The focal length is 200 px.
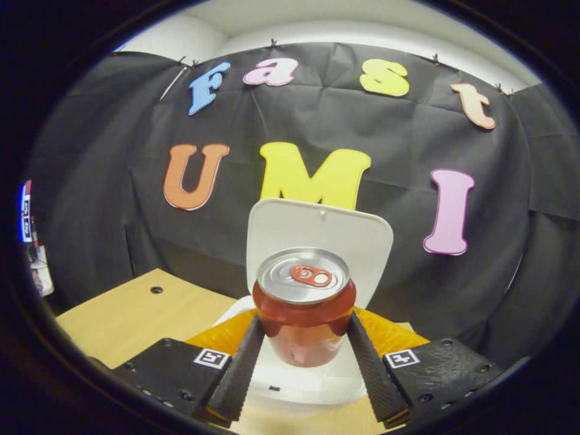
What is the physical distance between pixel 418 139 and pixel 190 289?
1063 millimetres

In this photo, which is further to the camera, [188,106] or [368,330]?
[188,106]

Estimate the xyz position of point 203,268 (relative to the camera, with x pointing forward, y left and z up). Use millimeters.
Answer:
(694, 352, -226)

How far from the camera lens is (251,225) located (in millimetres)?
256

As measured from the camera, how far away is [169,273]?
0.757 m

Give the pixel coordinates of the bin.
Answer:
[307,386]

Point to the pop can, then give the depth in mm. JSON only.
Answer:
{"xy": [302, 306], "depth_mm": 89}

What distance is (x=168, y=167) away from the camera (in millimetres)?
712

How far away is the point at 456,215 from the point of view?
42.3 centimetres

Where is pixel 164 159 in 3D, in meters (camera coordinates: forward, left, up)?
(0.712, 0.586, 0.303)

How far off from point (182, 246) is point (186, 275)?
0.510ft

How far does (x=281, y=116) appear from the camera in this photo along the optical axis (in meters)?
0.599

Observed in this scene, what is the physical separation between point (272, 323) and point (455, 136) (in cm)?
75.6

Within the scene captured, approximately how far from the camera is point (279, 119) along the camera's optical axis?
0.601m

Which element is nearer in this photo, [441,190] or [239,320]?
[239,320]

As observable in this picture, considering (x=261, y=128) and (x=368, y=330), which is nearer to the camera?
(x=368, y=330)

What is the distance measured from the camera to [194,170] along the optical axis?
0.686 metres

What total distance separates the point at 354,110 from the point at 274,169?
0.360 m

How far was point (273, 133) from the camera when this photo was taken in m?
0.610
